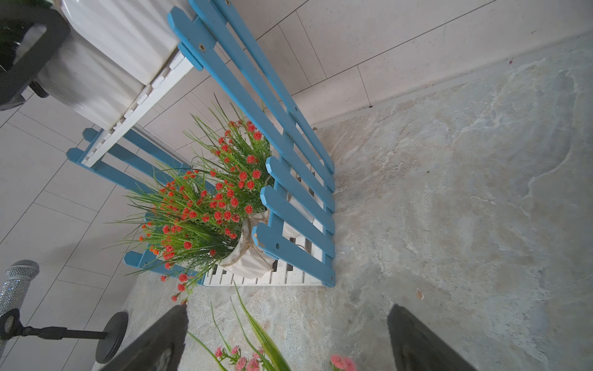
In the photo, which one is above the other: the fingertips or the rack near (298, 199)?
the rack near (298, 199)

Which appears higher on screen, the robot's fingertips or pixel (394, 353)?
the robot's fingertips

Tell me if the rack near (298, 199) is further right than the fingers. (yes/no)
yes

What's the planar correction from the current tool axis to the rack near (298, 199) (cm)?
right: 1.1 centimeters; down: 3.7 centimeters

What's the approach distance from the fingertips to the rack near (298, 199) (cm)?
17.5 centimeters

